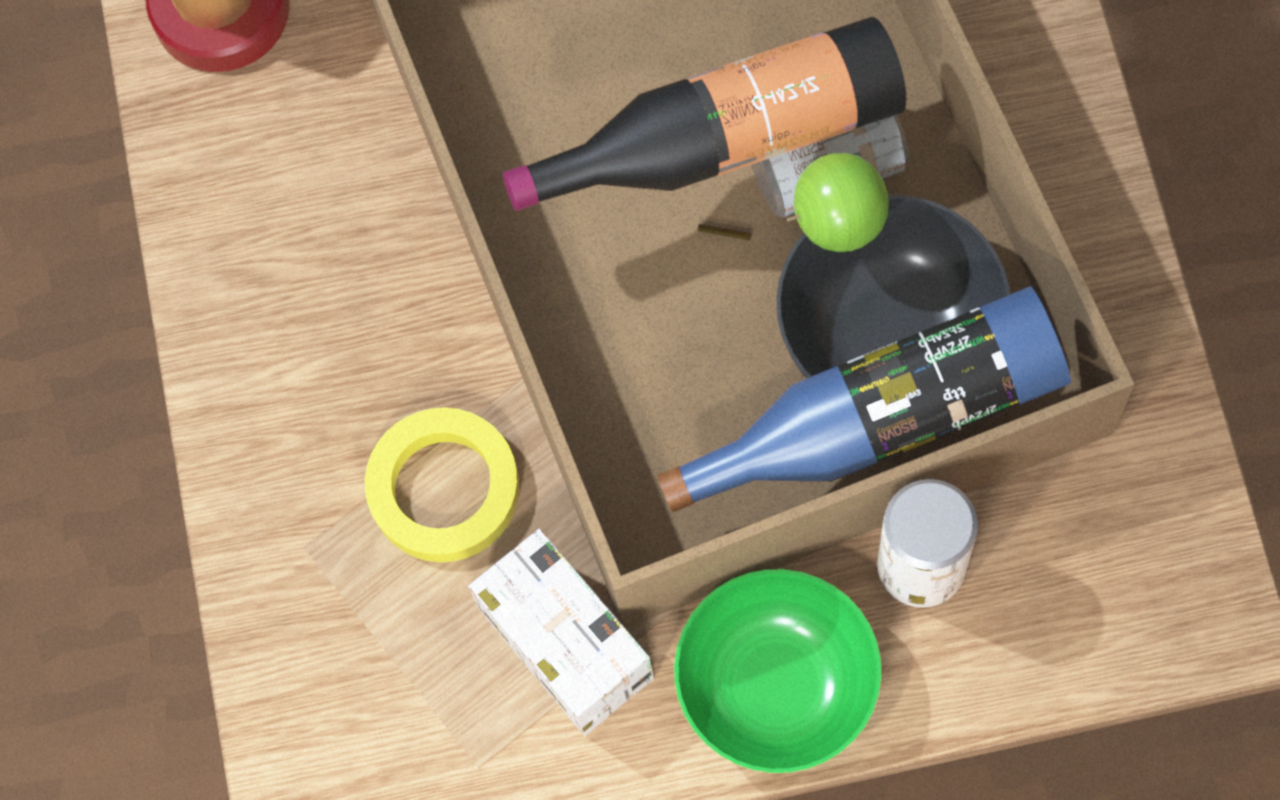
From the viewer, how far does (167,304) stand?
2.02 meters

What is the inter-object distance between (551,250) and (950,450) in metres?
0.38

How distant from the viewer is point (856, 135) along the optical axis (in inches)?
76.83

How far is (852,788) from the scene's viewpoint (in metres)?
2.74

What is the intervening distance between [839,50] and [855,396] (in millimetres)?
264

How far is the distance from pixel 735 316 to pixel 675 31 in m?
0.25

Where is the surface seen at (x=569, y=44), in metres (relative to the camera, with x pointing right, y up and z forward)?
(-0.057, 0.287, 2.067)

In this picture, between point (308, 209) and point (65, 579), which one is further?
point (65, 579)

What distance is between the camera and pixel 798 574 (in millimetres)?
1875

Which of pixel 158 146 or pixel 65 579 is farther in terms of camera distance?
pixel 65 579

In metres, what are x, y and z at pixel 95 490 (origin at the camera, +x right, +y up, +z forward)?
(-0.614, -0.102, 2.890)

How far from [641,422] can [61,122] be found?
131.8 cm

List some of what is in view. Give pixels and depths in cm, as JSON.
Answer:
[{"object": "box", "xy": [562, 632], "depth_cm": 184.1}]

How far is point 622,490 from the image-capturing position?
1948 mm

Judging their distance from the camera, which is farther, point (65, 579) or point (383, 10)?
point (65, 579)

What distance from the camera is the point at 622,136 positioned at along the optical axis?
1873 millimetres

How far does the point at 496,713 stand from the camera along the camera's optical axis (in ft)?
6.24

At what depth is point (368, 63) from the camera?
207.5 cm
